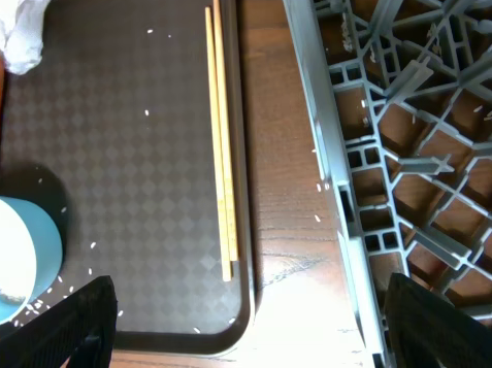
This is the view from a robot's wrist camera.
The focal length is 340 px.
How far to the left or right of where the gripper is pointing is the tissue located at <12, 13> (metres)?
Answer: 0.231m to the left
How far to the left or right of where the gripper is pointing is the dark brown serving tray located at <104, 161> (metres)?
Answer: 0.144m to the left
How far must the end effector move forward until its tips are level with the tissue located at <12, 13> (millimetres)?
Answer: roughly 279mm
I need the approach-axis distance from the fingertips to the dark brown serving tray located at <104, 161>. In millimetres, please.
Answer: roughly 224mm
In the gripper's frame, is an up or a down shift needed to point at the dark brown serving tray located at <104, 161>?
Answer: down
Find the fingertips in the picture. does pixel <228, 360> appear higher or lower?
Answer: lower
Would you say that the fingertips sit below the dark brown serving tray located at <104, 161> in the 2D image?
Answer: yes
